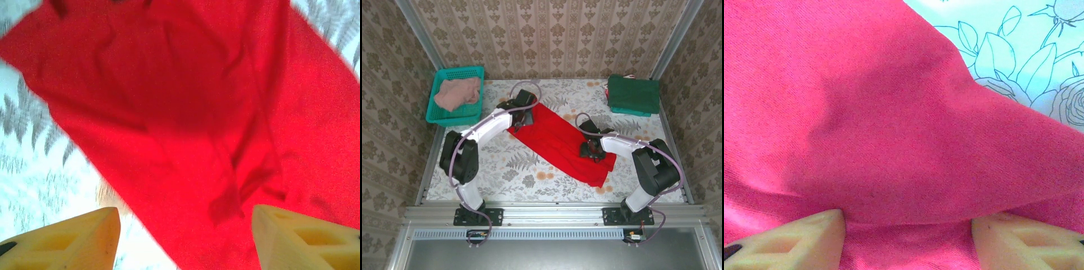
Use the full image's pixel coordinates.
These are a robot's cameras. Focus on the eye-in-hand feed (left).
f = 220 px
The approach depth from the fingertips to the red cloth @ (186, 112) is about 11.5 centimetres.
